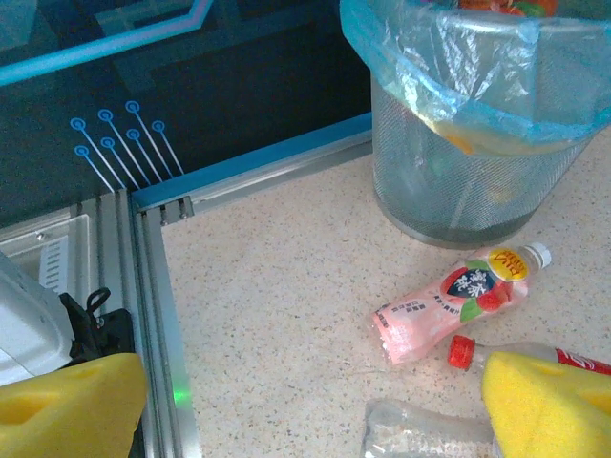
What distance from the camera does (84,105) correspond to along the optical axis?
473 millimetres

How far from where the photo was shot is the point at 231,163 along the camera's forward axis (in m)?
0.615

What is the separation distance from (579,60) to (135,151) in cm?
52.7

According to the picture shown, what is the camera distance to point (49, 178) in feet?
1.744

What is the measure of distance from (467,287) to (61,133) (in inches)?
20.89

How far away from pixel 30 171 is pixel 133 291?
0.759 ft

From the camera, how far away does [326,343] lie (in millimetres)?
411

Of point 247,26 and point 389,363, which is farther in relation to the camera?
point 247,26

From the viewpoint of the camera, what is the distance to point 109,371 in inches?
3.08

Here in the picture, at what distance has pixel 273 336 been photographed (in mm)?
422

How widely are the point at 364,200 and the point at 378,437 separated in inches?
11.55

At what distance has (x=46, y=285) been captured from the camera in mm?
494

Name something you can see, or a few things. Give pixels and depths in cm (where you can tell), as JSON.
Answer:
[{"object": "bin", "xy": [458, 182], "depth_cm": 36.5}, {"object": "pink bottle", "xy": [458, 301], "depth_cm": 36.1}, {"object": "red-capped bottle", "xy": [465, 352], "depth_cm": 35.0}, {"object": "clear bottle", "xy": [410, 430]}]

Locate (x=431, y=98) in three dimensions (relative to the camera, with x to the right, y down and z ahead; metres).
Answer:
(0.095, -0.102, 0.282)

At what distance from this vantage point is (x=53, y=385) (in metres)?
0.072

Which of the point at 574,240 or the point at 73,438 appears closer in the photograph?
the point at 73,438

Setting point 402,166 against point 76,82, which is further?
point 76,82

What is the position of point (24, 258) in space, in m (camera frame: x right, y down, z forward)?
(-0.403, 0.036, 0.527)
